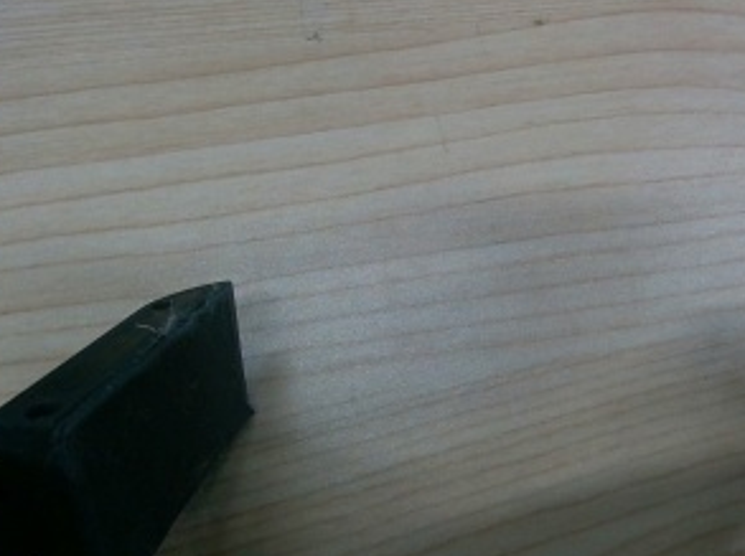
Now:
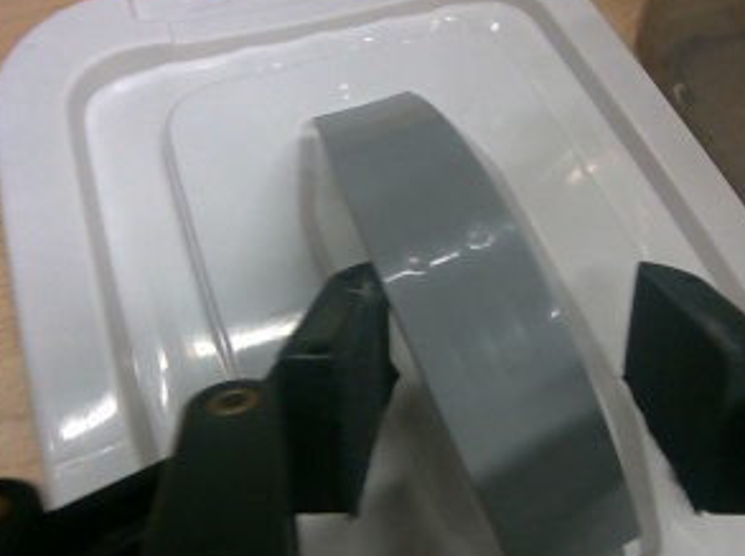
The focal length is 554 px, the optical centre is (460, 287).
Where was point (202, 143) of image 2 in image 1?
out of view
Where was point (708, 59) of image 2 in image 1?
out of view
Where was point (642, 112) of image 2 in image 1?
out of view
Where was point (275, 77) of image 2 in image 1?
out of view
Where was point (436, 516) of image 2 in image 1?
out of view
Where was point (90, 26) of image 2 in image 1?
out of view
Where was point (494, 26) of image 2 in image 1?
out of view
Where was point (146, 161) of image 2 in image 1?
out of view
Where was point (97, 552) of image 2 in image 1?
on the gripper
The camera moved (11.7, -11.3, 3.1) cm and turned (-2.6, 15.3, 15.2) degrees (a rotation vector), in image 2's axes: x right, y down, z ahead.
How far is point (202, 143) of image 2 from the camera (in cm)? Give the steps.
In image 1: out of view, so can't triangulate
Depth ≈ 14.8 cm
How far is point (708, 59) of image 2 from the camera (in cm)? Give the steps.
In image 1: out of view, so can't triangulate
Depth ≈ 18.9 cm
